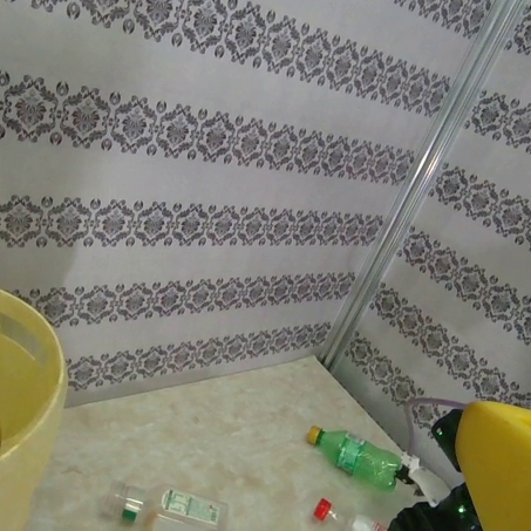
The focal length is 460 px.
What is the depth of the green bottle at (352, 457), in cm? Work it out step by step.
Physical size ≈ 5.7 cm
Opposite edges: (346, 471), (360, 440)
Apparent size = √((360 - 346)² + (471 - 440)²) = 34 px
Depth = focal length · physical size / apparent size = 460 · 5.7 / 34 = 77.1 cm
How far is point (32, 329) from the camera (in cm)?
47.8
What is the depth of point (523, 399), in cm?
74.7
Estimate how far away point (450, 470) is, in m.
0.852
